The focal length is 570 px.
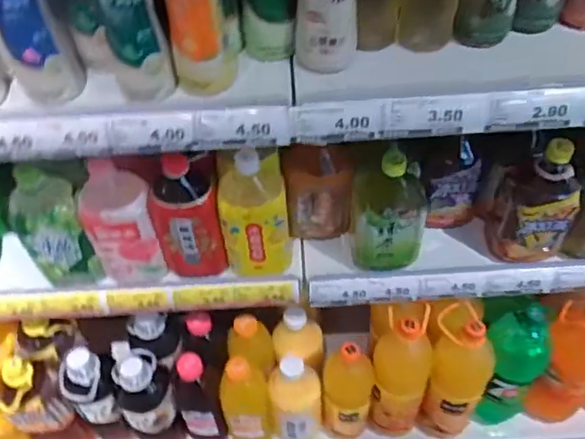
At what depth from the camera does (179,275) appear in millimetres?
870

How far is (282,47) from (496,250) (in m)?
0.46

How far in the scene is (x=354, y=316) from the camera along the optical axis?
1.21m

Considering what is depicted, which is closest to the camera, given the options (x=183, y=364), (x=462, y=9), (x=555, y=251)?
(x=462, y=9)

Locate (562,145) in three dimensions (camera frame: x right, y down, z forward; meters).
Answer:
(0.339, -0.092, 0.713)

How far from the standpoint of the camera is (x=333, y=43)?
1.924 feet

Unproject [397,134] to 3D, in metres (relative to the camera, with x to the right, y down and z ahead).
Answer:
(0.113, -0.092, 0.609)

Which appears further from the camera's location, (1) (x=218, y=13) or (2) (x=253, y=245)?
(2) (x=253, y=245)

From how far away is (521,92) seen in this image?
599mm

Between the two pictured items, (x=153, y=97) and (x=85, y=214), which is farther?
(x=85, y=214)

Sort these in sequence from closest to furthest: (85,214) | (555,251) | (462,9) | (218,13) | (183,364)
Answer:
(218,13) → (462,9) → (85,214) → (555,251) → (183,364)

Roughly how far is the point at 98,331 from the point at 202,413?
1.357 feet

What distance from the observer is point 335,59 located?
608 millimetres

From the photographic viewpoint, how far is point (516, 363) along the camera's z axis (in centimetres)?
99.2

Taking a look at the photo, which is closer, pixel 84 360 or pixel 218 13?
pixel 218 13

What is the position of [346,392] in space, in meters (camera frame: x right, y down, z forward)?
(0.094, 0.303, 0.996)

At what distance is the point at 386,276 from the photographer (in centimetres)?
85.8

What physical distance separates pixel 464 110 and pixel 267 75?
0.701ft

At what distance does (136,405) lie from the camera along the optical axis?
3.225 feet

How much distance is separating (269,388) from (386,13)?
0.67m

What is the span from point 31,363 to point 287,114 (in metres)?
0.65

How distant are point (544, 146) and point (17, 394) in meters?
0.88

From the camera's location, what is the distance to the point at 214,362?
3.322ft
